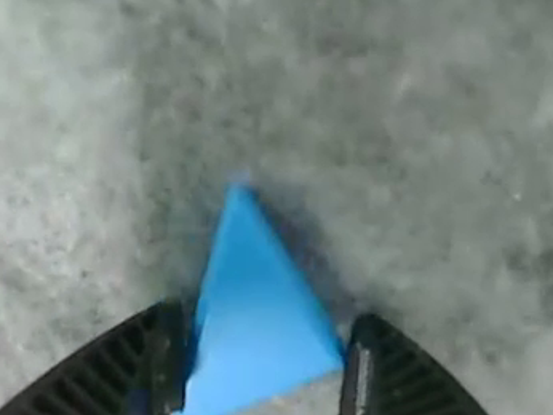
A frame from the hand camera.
Length of the straight line joining the spot at 453,142 and the spot at 133,390 (cm)? Tell me briefly.
Answer:
Taking depth into account, the spot at 453,142 and the spot at 133,390 are 5.8 centimetres apart.
Where along the depth axis is the spot at 37,98, counting from the camera (cm)? Tell me briefly.
Answer:
Relative to the camera, the spot at 37,98 sits at a depth of 10.2 centimetres.
What distance separates the spot at 154,58 from the camera (cm)? Tell me briefly.
Answer:
The depth of the spot at 154,58 is 10.0 centimetres.
Q: distance between the spot at 154,58 and the spot at 37,98 (cm)? Tell me briefly.
Answer:
Measured in 3D, the distance from the spot at 154,58 to the spot at 37,98 is 1.8 centimetres.
